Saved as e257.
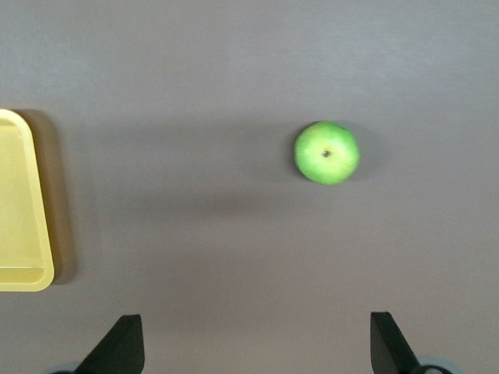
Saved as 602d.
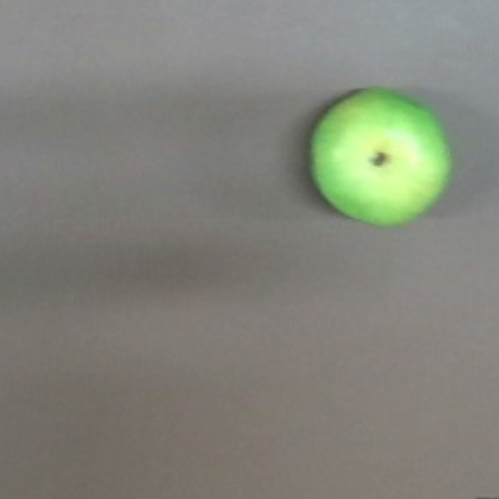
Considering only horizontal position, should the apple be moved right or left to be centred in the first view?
left

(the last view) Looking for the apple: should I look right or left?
right

